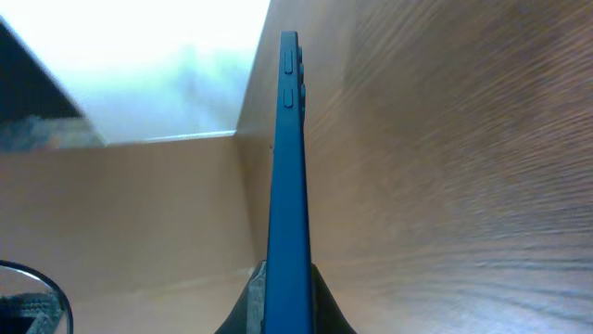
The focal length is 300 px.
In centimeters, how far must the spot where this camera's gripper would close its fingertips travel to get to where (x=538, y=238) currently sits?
11.9

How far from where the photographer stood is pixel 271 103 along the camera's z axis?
543 millimetres

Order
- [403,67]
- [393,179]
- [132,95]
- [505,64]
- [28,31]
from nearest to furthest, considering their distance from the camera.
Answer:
1. [505,64]
2. [403,67]
3. [393,179]
4. [28,31]
5. [132,95]

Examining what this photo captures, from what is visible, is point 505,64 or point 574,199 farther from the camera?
point 505,64

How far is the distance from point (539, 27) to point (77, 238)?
953 millimetres

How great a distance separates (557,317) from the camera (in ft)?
0.432

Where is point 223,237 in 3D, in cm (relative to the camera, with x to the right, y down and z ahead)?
(-20.0, 20.5, 85.8)

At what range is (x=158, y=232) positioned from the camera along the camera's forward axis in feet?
2.692

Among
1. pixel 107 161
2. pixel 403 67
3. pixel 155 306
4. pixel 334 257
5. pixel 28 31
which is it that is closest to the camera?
pixel 403 67

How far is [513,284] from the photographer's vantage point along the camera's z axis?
5.84 inches

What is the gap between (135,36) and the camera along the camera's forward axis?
1.592ft

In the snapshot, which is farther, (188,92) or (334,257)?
(188,92)

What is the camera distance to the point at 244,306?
0.065 meters

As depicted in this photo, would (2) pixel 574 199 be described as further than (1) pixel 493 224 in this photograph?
No

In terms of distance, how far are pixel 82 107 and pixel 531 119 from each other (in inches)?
30.72

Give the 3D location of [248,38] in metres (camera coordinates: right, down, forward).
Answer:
(-0.082, -0.232, 0.546)

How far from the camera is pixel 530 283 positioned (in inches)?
5.53

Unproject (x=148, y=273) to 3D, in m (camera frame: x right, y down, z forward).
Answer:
(-0.381, 0.281, 0.784)

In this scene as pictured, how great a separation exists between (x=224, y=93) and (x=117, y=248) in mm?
495

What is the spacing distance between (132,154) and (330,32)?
2.487ft

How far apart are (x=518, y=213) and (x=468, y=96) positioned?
0.212 feet

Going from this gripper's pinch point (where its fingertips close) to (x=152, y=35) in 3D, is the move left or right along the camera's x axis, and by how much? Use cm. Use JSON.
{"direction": "left", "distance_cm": 23.3}

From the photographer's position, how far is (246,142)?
0.801 metres

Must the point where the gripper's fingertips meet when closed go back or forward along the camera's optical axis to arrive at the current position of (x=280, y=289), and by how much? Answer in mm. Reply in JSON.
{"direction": "back", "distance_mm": 37}

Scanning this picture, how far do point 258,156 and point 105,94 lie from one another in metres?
0.346

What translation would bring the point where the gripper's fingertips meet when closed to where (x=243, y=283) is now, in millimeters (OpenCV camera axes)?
(-141, 291, 739)

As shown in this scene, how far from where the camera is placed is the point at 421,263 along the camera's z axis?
0.693 ft
